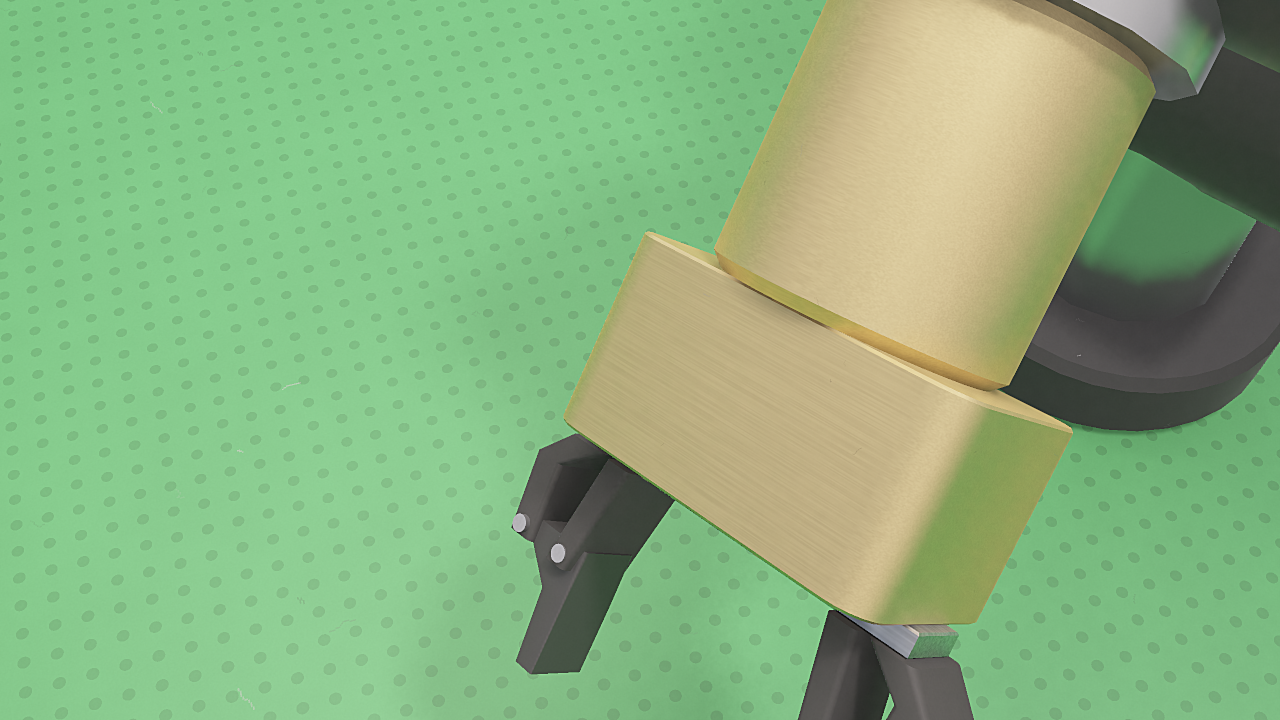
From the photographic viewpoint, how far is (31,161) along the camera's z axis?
59.2cm

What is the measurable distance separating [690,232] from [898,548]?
34.2 centimetres

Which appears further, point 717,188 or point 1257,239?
point 717,188

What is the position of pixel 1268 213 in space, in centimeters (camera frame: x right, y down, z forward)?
(20.0, -4.7, 41.9)

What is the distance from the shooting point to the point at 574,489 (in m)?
0.33

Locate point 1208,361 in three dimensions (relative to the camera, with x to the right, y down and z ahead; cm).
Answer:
(21.5, 0.1, 49.7)

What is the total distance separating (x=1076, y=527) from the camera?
495 millimetres

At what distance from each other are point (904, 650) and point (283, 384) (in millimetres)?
333

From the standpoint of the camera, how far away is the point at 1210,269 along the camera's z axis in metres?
0.49

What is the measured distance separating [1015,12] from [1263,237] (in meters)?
0.34

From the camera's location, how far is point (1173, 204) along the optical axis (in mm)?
453

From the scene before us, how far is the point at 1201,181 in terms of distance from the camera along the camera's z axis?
430 mm

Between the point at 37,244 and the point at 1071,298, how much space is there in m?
0.43

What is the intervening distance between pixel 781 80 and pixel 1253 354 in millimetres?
248

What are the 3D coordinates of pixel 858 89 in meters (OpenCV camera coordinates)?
(0.042, -0.052, 0.255)

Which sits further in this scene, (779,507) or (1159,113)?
(1159,113)

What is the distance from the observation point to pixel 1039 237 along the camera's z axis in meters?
0.26

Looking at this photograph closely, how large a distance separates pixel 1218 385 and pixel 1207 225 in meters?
0.07

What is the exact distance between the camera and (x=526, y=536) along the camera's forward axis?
0.32 meters

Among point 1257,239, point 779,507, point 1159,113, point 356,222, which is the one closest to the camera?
point 779,507

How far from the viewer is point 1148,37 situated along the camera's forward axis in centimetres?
24.1

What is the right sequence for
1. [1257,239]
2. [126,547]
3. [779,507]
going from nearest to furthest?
[779,507] < [126,547] < [1257,239]

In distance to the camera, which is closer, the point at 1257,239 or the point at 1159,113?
the point at 1159,113
